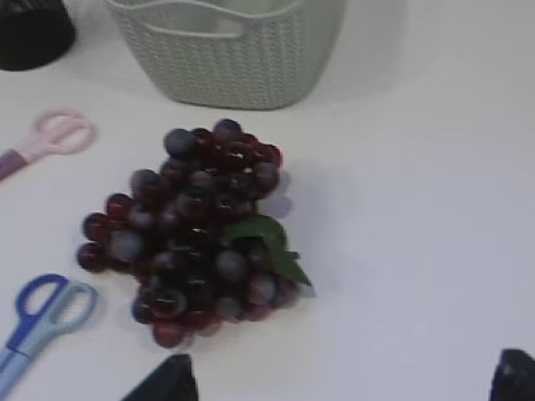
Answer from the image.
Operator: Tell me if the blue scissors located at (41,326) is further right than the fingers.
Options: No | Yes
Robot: No
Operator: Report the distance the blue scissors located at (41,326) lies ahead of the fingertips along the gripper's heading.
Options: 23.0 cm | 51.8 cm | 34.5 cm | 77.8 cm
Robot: 23.0 cm
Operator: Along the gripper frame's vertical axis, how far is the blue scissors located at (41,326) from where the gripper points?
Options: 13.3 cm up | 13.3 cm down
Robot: 13.3 cm down
